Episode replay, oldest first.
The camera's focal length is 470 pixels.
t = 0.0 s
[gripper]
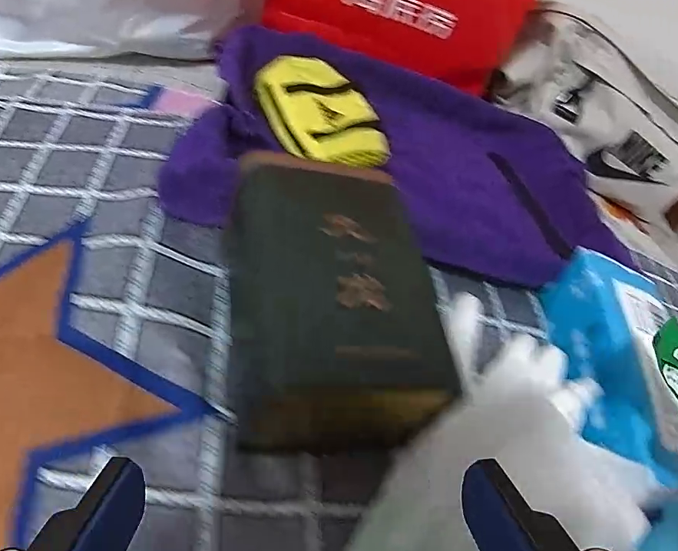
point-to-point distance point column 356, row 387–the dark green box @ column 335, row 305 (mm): 31
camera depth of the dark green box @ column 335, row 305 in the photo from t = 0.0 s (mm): 163
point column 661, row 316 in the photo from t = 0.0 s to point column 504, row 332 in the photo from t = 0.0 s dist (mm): 120
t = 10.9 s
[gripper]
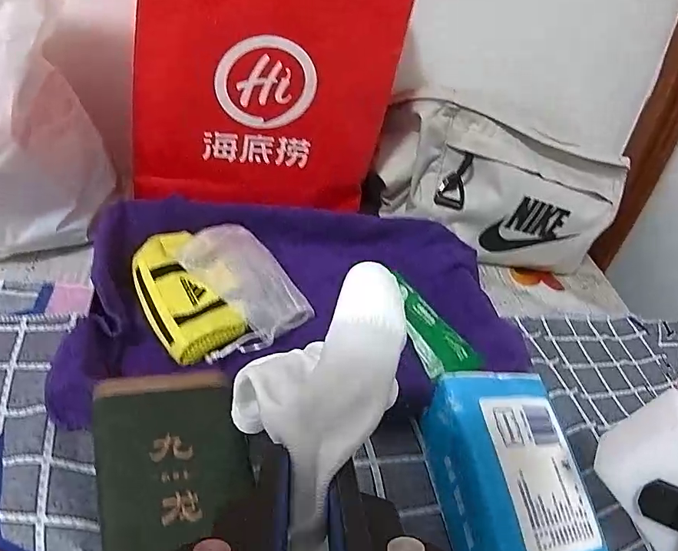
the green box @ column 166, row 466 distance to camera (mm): 198
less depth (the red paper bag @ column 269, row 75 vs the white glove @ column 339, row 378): white glove
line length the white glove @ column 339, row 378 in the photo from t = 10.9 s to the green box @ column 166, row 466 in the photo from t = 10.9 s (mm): 132
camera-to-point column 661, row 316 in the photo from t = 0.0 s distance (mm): 269
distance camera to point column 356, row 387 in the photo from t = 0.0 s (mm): 146
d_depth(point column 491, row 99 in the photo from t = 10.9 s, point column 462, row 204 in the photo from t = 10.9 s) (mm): 87
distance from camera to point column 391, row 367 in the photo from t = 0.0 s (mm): 155
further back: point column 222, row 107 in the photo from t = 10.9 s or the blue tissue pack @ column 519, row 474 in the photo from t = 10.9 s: point column 222, row 107 in the photo from t = 10.9 s
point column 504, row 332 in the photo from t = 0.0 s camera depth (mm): 281
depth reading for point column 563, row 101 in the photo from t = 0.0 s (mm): 436
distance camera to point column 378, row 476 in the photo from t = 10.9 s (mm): 290
